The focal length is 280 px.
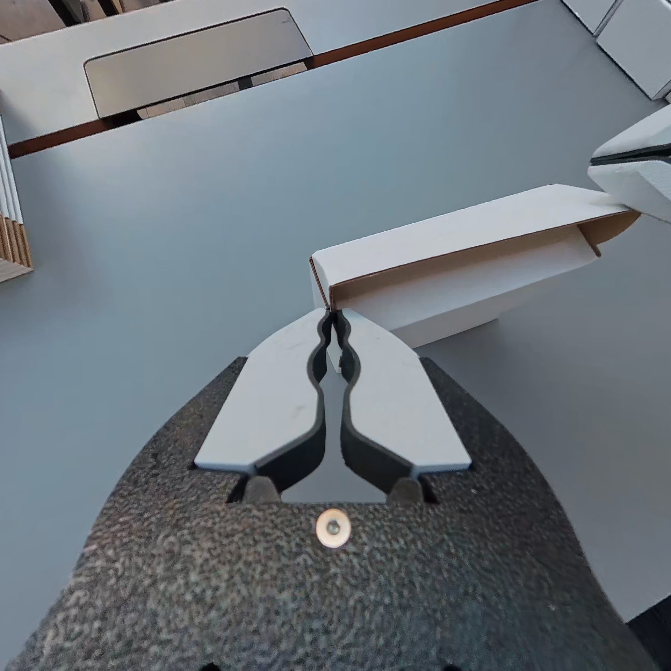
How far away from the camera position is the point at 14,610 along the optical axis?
19.6 cm

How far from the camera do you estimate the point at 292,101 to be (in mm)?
319

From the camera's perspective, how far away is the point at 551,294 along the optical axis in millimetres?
262

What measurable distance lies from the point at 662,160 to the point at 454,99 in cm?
29.2

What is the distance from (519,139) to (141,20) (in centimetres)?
47.7

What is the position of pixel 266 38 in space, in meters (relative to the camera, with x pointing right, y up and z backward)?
(-0.084, 0.362, -0.344)

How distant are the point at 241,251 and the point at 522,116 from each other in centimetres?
34.8

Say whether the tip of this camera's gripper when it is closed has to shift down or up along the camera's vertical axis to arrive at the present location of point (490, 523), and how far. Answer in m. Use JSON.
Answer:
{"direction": "down", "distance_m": 0.046}

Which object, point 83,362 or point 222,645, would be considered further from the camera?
point 83,362

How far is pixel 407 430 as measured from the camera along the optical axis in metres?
0.071

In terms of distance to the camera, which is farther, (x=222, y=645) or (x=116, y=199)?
(x=116, y=199)

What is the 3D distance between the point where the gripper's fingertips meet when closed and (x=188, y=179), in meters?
0.260

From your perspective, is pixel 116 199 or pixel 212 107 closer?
pixel 116 199

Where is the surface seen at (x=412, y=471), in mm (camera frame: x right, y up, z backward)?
(17, -30, -62)

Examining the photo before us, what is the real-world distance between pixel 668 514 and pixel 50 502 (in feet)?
1.542

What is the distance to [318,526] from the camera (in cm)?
5.0

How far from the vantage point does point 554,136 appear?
310 millimetres

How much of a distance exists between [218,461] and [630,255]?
1.280ft

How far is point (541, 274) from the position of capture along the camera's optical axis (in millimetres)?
151

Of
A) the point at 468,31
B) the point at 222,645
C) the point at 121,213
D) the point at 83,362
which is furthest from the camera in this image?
the point at 468,31

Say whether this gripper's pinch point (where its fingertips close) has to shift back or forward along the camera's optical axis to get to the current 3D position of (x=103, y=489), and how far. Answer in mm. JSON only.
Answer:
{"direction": "forward", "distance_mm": 73}

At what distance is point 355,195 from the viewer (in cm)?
28.8

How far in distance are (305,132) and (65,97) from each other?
0.900 ft

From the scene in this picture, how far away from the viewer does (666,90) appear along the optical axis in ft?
1.029

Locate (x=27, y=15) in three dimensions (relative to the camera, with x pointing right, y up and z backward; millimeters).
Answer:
(-1498, 1557, -1370)

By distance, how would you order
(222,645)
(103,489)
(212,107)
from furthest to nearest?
1. (212,107)
2. (103,489)
3. (222,645)

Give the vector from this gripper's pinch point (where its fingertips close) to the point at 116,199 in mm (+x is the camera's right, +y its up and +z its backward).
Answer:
(-220, 127, -140)
